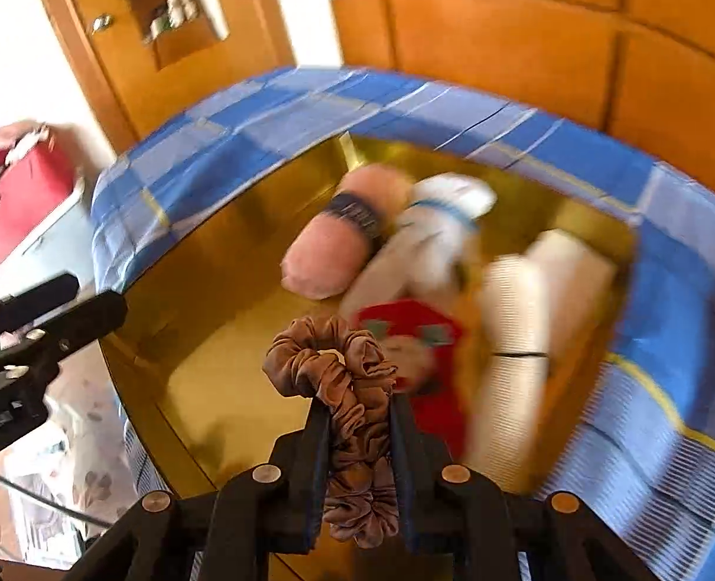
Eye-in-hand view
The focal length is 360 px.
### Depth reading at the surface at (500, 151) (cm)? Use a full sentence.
In this image, the depth of the surface at (500, 151) is roughly 33.6 centimeters.

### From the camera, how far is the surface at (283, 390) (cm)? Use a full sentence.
From the lens, the surface at (283, 390) is about 12.0 centimeters away.

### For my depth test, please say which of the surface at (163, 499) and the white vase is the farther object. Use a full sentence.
I can't spot any white vase.

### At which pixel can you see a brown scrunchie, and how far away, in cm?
(332, 367), 11.4 centimeters

